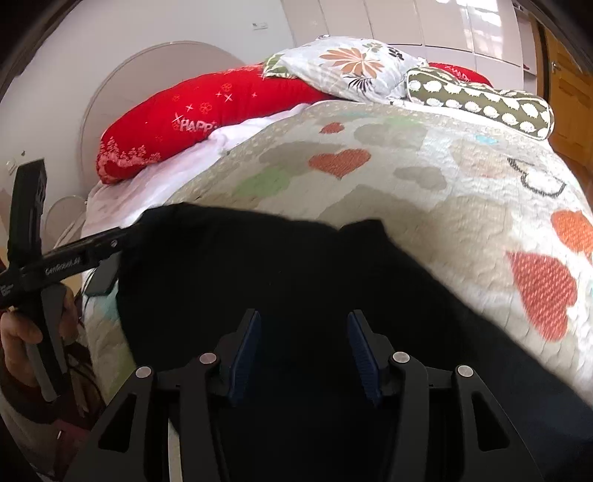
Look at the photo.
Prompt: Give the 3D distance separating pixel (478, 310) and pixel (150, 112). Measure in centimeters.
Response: It comes to 92.1 cm.

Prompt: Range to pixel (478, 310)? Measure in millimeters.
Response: That's 126 mm.

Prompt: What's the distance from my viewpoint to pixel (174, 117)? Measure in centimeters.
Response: Its depth is about 55.2 cm.

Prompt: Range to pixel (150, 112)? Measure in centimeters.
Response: Somewhere near 53.2 cm.

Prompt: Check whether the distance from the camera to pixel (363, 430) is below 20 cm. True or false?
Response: True

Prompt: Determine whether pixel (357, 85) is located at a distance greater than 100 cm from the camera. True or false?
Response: False

